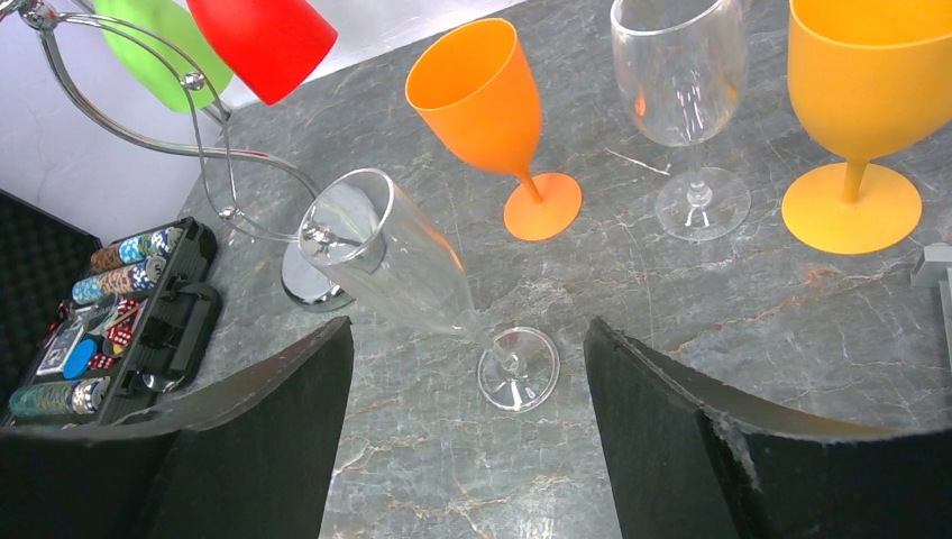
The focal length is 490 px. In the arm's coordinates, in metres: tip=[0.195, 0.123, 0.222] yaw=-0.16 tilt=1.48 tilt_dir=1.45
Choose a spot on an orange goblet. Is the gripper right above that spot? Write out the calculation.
Orange goblet: pixel (481, 47)
Spot straight below the gripper: (623, 460)
Error right in the picture ≈ -0.024 m
Error up in the picture ≈ 0.256 m
Picture right, in the arm's axes = (cos(yaw), sin(yaw)) = (cos(-0.16), sin(-0.16)) = (0.987, -0.159)
Picture up, in the arm's axes = (-sin(yaw), cos(yaw)) = (0.159, 0.987)
Move = error right × picture right + error up × picture up = -0.024 × (0.987, -0.159) + 0.256 × (0.159, 0.987) = (0.017, 0.256) m
Target = tip + move = (0.195, 0.123) + (0.017, 0.256) = (0.212, 0.379) m
Distance to move = √(0.017² + 0.256²) = 0.257 m
Lined up (within 0.02 m)? 0.257 ≥ 0.02, so no
